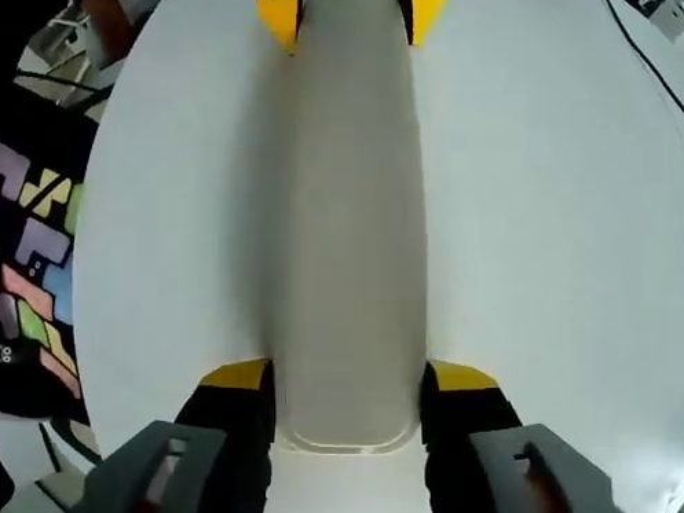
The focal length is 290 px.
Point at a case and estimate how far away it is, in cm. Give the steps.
Location: (347, 206)
Edges: (280, 217), (425, 222)
Size in the image = sqrt((425 - 280)^2 + (222 - 217)^2) = 145 px
Actual size: about 5.1 cm
Distance = focal length * actual size / size in the image = 290 * 5.1 / 145 = 10.2 cm
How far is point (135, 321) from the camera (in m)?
0.120
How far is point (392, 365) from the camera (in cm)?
8.8
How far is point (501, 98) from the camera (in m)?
0.145
